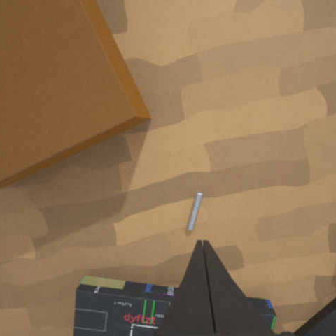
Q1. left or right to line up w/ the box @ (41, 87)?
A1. Left

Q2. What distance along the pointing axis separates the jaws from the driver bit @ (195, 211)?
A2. Around 0.116 metres

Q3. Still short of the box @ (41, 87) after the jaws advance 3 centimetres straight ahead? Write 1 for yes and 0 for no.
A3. 1

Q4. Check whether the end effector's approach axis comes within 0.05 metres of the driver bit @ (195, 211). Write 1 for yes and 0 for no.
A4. 1

